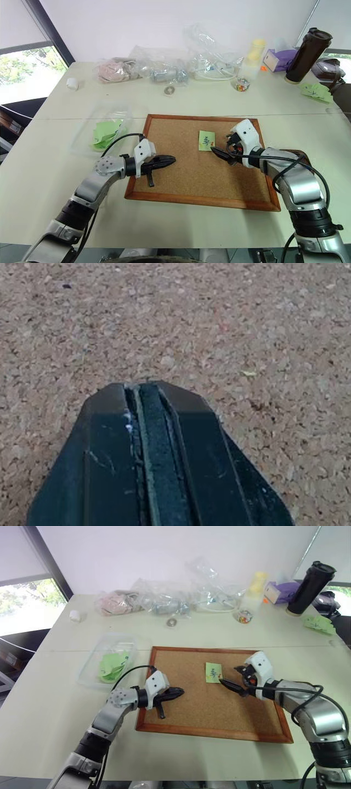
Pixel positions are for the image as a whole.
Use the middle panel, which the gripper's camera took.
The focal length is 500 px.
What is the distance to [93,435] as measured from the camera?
7.7cm

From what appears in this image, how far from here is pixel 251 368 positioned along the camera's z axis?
0.124m

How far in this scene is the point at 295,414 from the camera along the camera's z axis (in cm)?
11.7

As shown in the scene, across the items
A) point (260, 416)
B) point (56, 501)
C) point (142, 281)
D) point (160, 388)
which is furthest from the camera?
point (142, 281)

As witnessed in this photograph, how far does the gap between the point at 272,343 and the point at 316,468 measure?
0.035 metres

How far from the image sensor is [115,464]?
71 millimetres

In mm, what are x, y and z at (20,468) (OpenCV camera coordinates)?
(-31, 15, 98)

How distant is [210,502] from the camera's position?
6.7 cm

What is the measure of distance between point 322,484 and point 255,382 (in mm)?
28

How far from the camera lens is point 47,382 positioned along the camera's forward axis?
0.112m

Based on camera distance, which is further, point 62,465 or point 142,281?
point 142,281

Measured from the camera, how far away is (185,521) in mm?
65

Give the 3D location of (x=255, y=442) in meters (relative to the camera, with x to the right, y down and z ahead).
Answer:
(0.016, 0.010, 0.111)

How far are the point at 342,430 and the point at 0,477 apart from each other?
7.4 cm

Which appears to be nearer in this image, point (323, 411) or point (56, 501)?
point (56, 501)

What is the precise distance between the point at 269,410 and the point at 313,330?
3.1 cm

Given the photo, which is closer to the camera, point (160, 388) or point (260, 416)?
point (160, 388)

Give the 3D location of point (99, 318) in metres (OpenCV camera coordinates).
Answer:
(-0.020, -0.020, 0.127)

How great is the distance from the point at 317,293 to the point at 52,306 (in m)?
0.073

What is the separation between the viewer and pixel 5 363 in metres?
0.113

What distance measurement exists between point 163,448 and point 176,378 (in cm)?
4.5

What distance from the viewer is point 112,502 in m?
0.065

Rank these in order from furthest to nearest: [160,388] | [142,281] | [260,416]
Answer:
[142,281]
[260,416]
[160,388]
